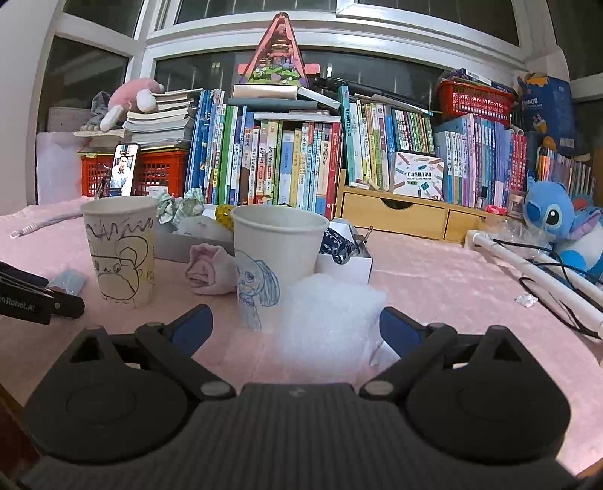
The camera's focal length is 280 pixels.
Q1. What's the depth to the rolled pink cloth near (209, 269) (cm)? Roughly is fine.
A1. 25

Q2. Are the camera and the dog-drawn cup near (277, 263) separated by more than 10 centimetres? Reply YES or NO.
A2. YES

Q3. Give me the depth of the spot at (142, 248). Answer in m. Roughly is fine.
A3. 0.21

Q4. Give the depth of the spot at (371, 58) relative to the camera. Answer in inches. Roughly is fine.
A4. 29

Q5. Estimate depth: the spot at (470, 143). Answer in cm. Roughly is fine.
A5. 55

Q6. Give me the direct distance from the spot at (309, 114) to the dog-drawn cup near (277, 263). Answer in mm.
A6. 507

